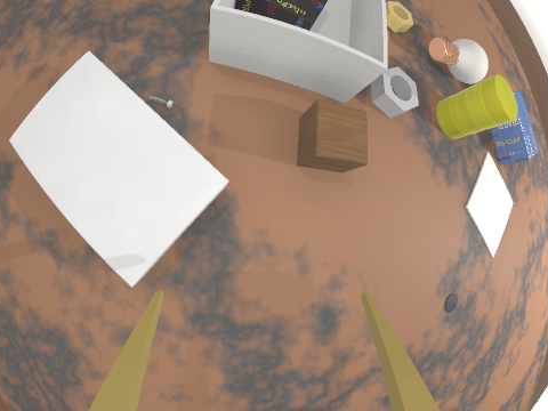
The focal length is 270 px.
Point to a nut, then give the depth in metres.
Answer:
(400, 87), 0.211 metres

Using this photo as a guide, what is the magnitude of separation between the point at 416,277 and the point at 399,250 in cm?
3.6

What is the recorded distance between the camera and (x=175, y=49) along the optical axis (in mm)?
174

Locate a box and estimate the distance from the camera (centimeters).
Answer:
[114,168], 13.2 centimeters

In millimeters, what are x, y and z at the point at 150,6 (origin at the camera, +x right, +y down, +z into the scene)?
(-103, -175, 169)

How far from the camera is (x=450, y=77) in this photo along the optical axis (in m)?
0.24

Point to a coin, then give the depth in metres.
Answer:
(451,303), 0.228 metres

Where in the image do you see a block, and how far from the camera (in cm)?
[332, 137], 16.0 cm

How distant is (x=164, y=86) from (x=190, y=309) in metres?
0.16

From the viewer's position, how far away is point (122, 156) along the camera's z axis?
0.13 m

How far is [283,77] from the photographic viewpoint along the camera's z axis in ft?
0.61

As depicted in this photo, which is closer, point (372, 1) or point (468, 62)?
point (372, 1)

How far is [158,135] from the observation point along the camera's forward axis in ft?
0.45

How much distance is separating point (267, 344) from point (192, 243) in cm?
9.5

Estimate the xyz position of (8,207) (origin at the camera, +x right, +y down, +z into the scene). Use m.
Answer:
(-0.209, 0.001, 0.137)

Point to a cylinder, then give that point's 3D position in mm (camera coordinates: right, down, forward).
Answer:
(477, 107), at (184, -85, 180)

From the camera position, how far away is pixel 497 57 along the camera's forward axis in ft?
0.95

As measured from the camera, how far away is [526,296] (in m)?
0.29

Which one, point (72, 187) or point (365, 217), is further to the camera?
point (365, 217)

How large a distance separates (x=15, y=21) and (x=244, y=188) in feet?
1.01

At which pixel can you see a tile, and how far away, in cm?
[490, 204], 24.9 cm

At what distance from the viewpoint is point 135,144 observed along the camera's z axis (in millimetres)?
135
